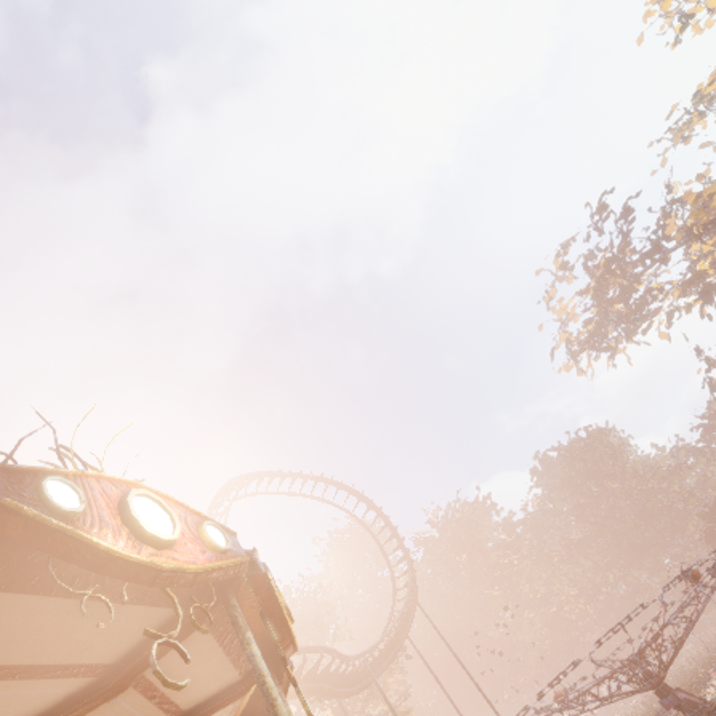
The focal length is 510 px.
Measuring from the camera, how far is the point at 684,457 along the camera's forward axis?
70339 mm

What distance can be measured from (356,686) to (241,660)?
21.4 metres

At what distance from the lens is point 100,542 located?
233 centimetres

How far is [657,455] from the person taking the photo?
3010 inches

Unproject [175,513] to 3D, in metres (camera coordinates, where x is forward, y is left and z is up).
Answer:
(2.98, 1.13, -0.96)

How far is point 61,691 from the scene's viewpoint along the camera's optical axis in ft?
9.92

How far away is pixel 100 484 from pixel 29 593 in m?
0.64

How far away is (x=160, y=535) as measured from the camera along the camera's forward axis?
268cm

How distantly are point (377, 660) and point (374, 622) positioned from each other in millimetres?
49373

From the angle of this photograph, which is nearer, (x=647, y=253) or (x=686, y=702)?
(x=686, y=702)

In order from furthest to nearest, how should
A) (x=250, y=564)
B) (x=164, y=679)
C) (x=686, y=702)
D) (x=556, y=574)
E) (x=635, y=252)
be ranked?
(x=556, y=574), (x=635, y=252), (x=686, y=702), (x=250, y=564), (x=164, y=679)

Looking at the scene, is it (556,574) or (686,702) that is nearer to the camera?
(686,702)

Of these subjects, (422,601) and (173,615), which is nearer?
(173,615)

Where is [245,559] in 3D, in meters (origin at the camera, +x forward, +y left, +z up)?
(3.35, 0.78, -1.39)

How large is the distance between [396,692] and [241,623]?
4278 cm

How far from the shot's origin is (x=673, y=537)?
6515 cm

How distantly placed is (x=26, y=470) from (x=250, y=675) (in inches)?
135

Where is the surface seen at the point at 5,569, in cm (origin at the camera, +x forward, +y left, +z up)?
(233, 176, -106)

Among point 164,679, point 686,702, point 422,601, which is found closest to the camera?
point 164,679

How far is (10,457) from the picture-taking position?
2216 mm

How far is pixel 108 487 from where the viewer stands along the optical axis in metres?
2.75

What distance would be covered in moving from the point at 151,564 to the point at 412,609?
103 feet

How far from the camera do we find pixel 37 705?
300 cm
